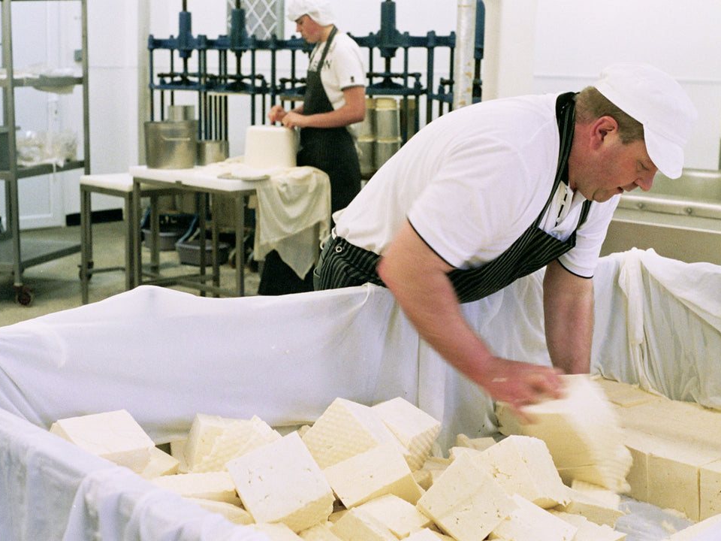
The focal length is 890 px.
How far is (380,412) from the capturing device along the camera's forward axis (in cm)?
189

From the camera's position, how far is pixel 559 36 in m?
5.54

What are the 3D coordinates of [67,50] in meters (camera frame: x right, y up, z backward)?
(-2.26, 1.69, -6.86)

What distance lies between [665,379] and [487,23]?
1.47 m

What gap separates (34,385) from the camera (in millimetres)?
1624

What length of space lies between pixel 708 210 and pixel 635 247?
0.31 meters

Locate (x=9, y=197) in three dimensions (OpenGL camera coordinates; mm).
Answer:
(-2208, 456, -5590)

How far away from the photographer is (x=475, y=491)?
159 cm

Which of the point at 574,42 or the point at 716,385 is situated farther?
the point at 574,42

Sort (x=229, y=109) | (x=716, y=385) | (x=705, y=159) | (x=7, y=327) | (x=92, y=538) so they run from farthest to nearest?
(x=229, y=109)
(x=705, y=159)
(x=716, y=385)
(x=7, y=327)
(x=92, y=538)

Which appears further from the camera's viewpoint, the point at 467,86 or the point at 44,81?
the point at 44,81

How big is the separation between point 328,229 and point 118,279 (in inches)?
72.1

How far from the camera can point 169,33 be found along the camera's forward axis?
290 inches

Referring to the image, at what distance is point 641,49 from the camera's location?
16.7 feet

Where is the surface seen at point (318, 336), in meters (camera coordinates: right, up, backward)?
(-0.09, -0.14, -1.94)

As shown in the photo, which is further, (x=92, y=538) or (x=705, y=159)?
(x=705, y=159)

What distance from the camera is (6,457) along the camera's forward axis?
3.94 ft

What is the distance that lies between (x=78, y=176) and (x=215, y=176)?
328 cm

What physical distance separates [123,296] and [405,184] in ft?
1.98

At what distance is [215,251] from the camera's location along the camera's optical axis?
4707 mm

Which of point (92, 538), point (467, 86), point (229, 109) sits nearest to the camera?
point (92, 538)

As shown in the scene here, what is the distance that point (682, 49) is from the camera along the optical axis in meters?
4.95

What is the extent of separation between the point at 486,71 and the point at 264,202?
132 centimetres
